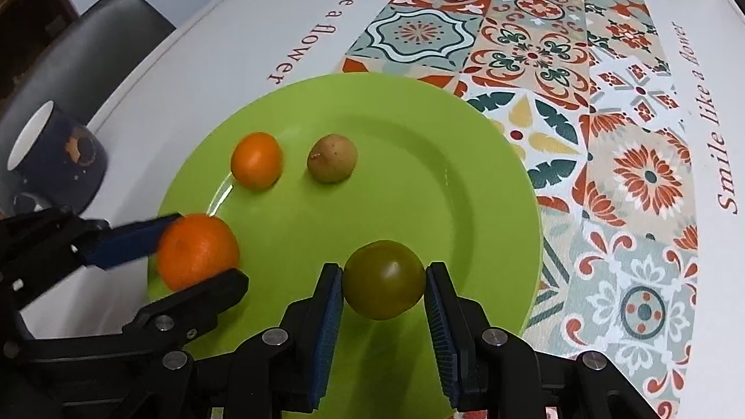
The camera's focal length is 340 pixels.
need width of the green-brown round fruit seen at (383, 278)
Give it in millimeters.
28 millimeters
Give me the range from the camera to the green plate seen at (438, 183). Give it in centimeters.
18.5 centimeters
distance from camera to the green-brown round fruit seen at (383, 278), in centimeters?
10.7 centimeters
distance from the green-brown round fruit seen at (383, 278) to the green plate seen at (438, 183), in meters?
0.089 meters
